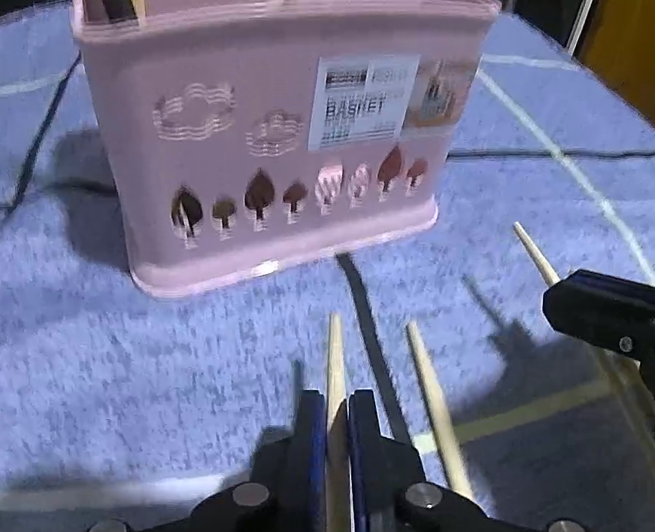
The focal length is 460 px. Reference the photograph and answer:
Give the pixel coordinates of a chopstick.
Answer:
[337, 479]

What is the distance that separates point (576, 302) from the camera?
0.14 meters

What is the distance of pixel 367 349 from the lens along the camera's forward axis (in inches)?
6.70

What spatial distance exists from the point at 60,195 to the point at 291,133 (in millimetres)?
134

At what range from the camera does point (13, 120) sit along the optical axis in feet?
0.83

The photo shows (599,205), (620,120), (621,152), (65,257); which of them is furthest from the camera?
(620,120)

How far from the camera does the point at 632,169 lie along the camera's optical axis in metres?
0.28

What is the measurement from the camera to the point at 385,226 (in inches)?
8.14

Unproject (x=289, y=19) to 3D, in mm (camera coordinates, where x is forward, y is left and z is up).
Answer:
(117, 11, 69)

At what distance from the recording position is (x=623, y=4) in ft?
3.42

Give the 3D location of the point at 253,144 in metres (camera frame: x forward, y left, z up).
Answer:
(0.149, 0.025, 0.040)

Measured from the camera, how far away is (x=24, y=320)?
0.520 feet

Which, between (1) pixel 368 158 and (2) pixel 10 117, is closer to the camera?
(1) pixel 368 158

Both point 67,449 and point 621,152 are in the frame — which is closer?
point 67,449

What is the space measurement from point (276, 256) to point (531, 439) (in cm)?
12.4

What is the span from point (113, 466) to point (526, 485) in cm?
14.2

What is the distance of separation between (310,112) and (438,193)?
10.8cm

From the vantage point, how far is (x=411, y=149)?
7.15 inches
